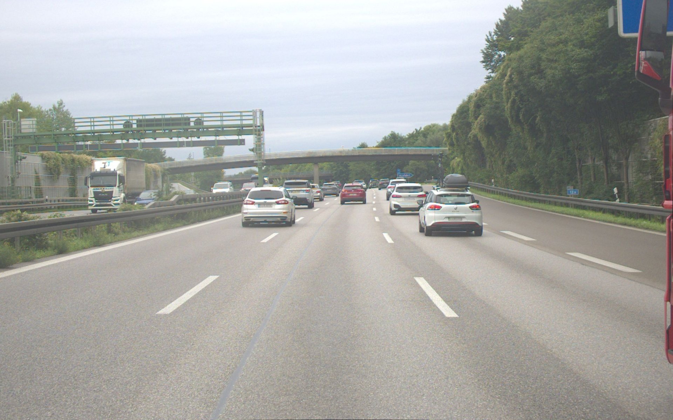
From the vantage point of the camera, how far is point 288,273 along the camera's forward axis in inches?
817

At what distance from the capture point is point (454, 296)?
16641 millimetres

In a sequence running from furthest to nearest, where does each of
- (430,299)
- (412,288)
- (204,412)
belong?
(412,288) → (430,299) → (204,412)

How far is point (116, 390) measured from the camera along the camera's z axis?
354 inches

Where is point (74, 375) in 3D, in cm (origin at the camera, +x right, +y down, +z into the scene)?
(-209, 135, 963)

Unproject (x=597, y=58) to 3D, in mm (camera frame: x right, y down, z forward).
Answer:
(12009, -6703, 54808)

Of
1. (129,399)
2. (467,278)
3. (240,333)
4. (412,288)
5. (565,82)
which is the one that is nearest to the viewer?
(129,399)

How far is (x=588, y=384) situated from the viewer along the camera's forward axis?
30.4 feet

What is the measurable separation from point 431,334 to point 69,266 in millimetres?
11188

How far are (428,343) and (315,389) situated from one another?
2967 mm

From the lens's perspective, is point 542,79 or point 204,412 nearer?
point 204,412

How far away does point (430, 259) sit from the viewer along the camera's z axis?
957 inches

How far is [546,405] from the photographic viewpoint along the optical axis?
8407mm

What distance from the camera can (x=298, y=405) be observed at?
27.8 feet

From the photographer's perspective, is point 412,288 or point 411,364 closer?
point 411,364

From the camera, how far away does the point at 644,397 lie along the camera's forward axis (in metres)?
8.81

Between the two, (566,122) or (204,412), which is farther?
(566,122)

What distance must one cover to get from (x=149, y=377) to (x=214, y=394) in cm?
104

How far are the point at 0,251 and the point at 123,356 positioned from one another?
1146 centimetres

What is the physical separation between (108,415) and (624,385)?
4.02 meters

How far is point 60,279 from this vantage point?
1911 cm

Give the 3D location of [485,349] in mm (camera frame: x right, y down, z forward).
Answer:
(1429, 1348, 11297)

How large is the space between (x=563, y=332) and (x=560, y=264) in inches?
418
